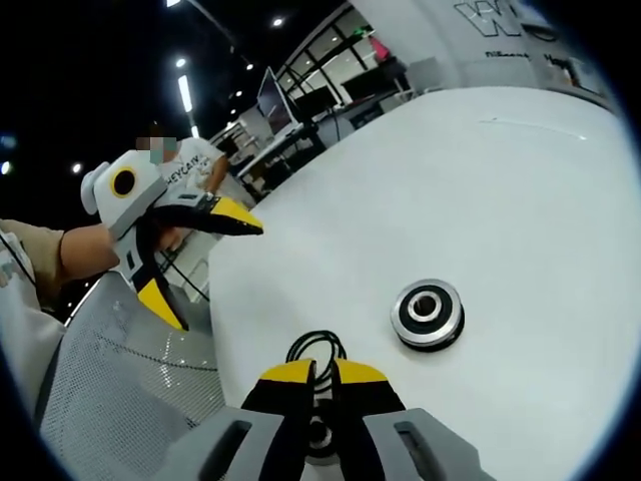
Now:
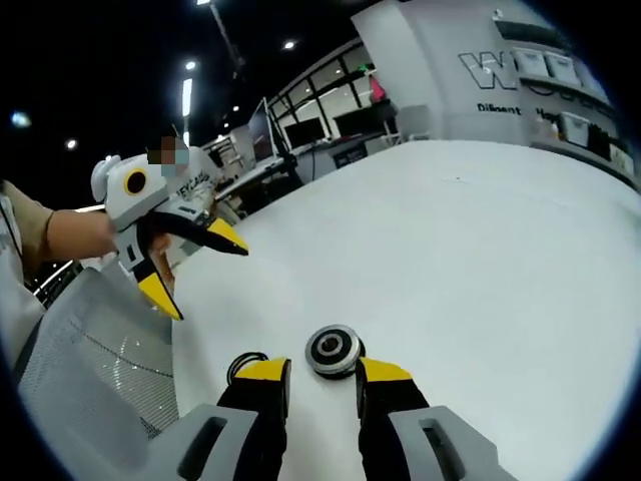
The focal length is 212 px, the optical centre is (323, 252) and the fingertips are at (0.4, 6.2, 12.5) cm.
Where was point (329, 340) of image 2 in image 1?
[422, 300]
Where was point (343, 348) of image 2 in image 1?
[442, 310]
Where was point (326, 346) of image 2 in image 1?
[418, 308]
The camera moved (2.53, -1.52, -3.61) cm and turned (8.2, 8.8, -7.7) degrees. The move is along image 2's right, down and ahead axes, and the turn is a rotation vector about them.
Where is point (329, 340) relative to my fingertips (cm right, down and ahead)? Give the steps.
In image 1: (422, 300)
Lens distortion: too large to triangulate
Depth ~ 15.1 cm
Right of the camera ~ 0.4 cm
Down from the camera ~ 6.6 cm
Offset = (right, down, depth) - fingertips = (0.4, 6.6, 15.1) - (0.4, 6.2, 12.5) = (0.0, 0.4, 2.6) cm
Between the fingers? no
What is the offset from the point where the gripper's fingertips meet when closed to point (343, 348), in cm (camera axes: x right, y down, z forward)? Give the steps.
In image 1: (442, 310)
Lens distortion: too large to triangulate
Depth ~ 14.0 cm
Right of the camera ~ 1.4 cm
Down from the camera ~ 6.8 cm
Offset = (right, down, depth) - fingertips = (1.4, 6.8, 14.0) - (0.4, 6.2, 12.5) = (1.0, 0.6, 1.5) cm
Between the fingers? maybe
